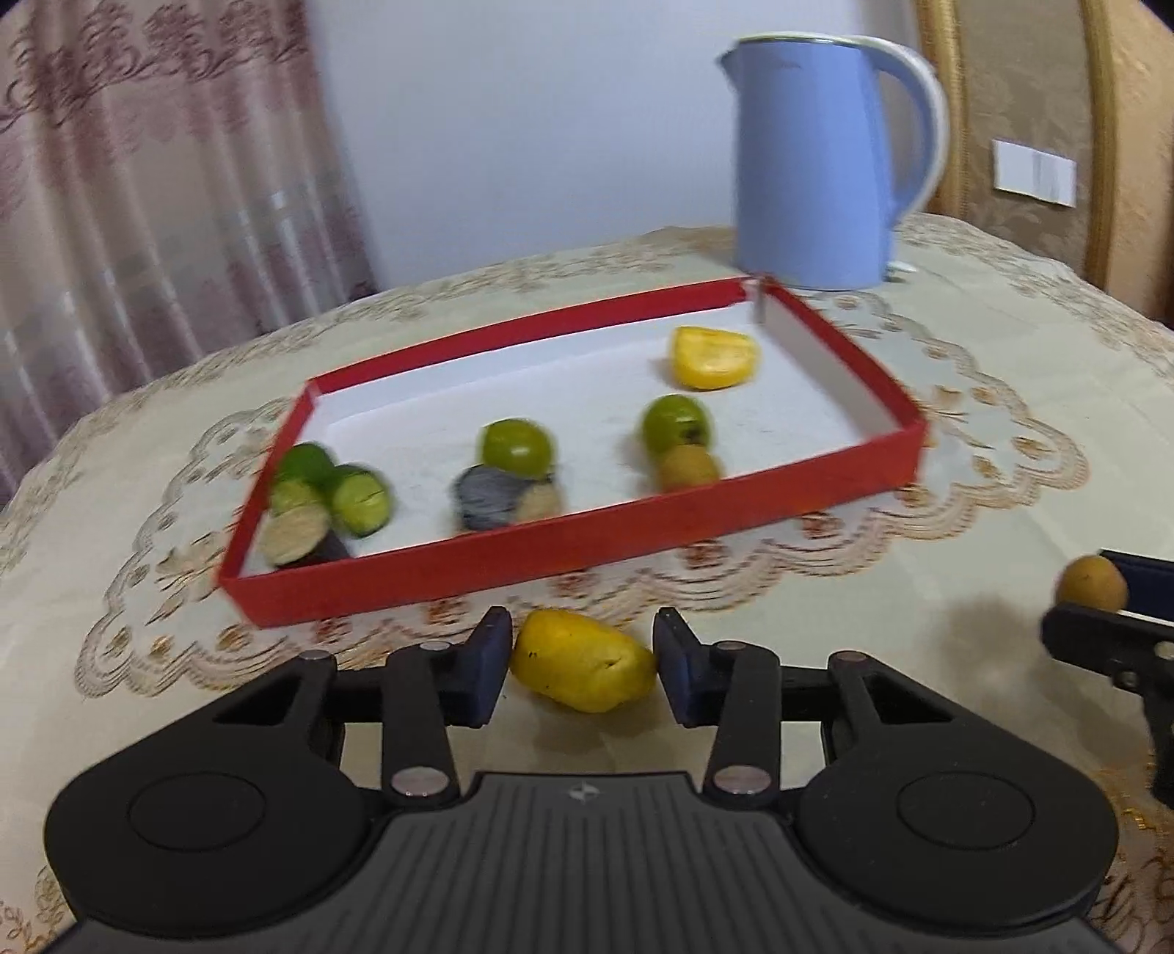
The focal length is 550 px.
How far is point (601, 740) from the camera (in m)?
0.158
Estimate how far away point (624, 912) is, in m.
0.041
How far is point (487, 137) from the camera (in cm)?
100.3
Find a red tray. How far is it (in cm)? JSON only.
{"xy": [593, 362], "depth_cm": 34.4}
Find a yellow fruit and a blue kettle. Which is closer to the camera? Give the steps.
Yellow fruit: pixel (569, 657), depth ≈ 13.3 cm
Blue kettle: pixel (817, 213), depth ≈ 38.5 cm
Depths: 13.3 < 38.5
Closer: yellow fruit
